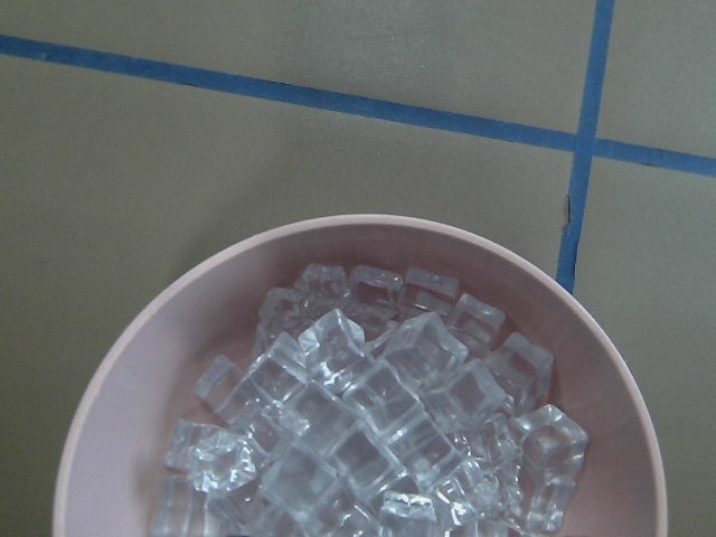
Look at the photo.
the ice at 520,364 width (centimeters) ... 2.4
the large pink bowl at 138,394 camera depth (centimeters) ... 19.2
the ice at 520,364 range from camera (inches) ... 8.4
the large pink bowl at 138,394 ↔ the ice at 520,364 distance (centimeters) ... 15.1
